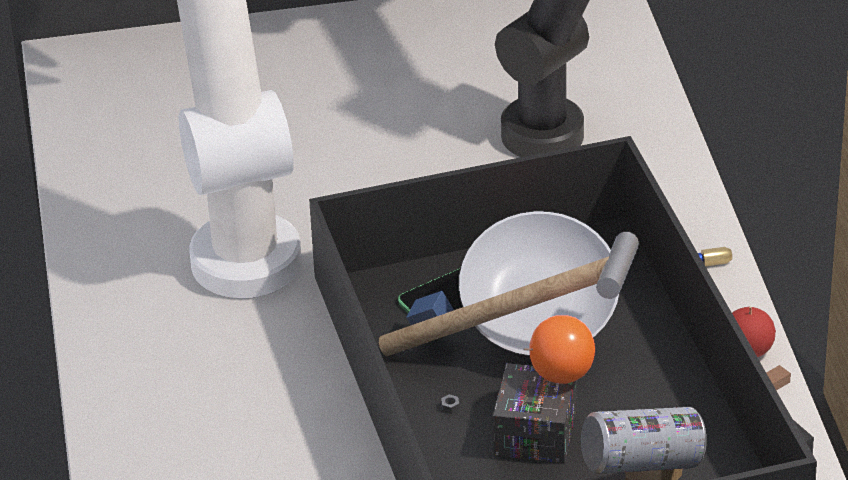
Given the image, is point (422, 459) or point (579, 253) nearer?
point (422, 459)

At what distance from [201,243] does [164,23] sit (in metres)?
0.528

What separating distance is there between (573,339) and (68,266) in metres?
0.689

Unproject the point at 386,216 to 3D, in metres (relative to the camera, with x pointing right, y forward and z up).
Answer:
(-0.045, 3.438, 0.028)

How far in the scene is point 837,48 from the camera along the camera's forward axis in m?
5.307

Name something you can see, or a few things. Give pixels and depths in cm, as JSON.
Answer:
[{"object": "nut", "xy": [450, 404], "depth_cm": 327.0}, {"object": "bowl", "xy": [530, 261], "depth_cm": 338.2}]

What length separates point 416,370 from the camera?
3333mm

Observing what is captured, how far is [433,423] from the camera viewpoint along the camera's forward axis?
10.700 ft

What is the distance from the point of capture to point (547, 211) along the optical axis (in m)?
3.503

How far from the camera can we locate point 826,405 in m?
4.551

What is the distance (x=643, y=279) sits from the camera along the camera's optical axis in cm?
344.8

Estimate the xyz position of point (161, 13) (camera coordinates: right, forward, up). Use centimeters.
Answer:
(-35.5, 389.4, 30.6)

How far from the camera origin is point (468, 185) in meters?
3.444

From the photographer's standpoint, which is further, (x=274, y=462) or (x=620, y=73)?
(x=620, y=73)

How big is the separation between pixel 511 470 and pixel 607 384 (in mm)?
180

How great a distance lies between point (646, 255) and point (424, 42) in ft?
1.761

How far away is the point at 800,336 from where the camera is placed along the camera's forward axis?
15.361 ft

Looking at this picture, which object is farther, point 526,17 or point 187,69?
point 187,69
